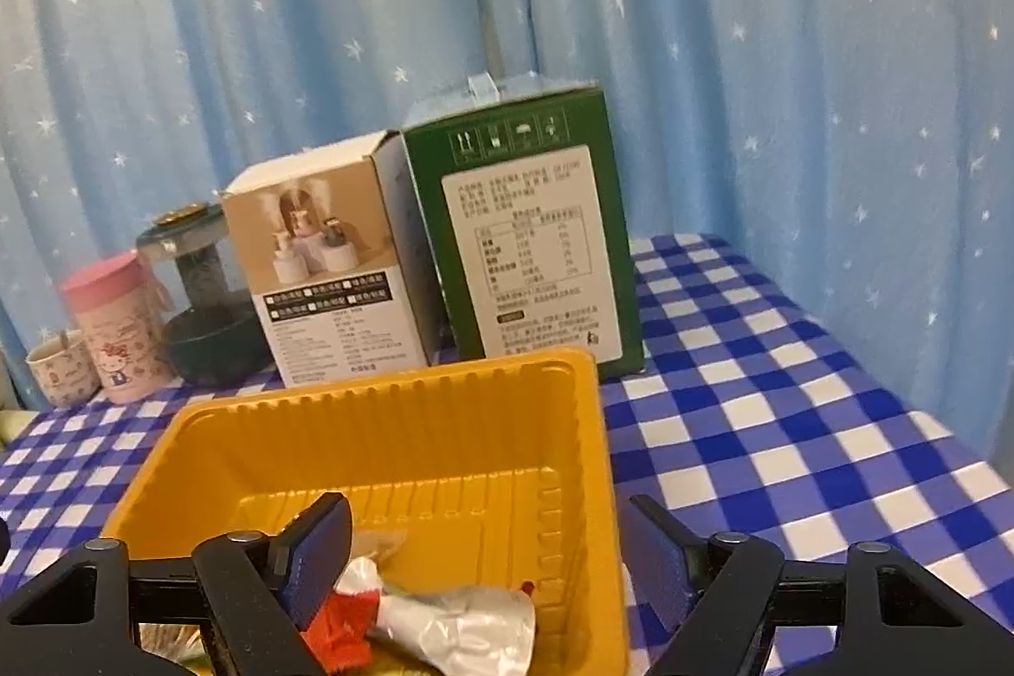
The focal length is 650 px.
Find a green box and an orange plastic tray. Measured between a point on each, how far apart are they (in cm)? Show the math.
Green box: at (519, 191), depth ≈ 39.4 cm
Orange plastic tray: at (485, 461), depth ≈ 38.3 cm
Difference across the image ≈ 16.6 cm
Depth difference = 39.4 − 38.3 = 1.1 cm
Distance = √(difference across the image² + depth difference²) = √(16.6² + 1.1²) = 16.6 cm
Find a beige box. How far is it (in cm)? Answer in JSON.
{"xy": [326, 226], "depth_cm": 48.5}
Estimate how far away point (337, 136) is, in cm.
79.5
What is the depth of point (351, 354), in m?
0.536
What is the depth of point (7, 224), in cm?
98.9
